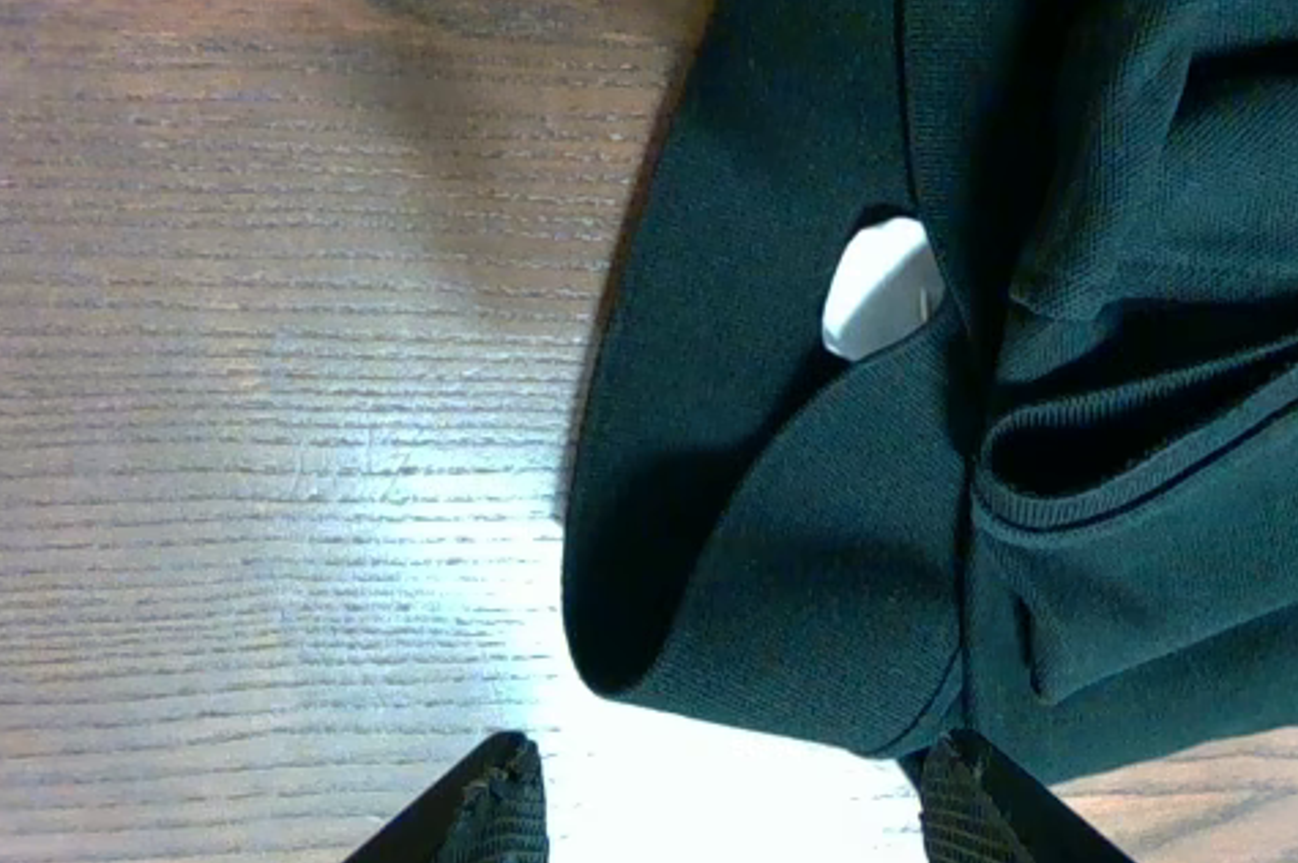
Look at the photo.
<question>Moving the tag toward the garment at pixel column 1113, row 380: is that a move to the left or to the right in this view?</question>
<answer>right</answer>
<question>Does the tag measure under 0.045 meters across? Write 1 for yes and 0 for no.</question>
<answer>1</answer>
